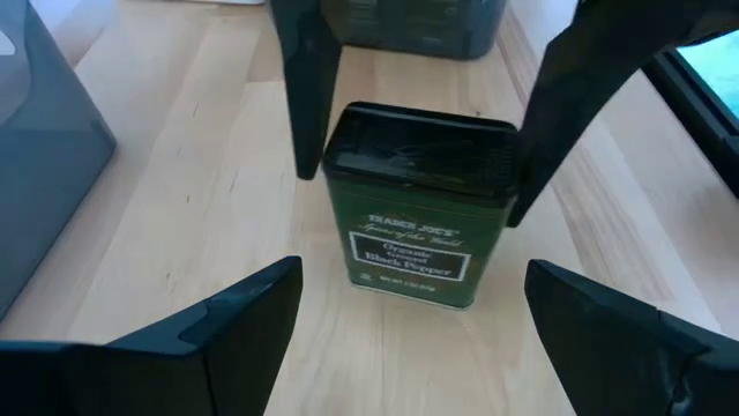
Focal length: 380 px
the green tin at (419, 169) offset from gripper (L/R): Right by 0.3 cm
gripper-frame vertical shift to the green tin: Up by 3.0 cm
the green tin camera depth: 10.8 cm
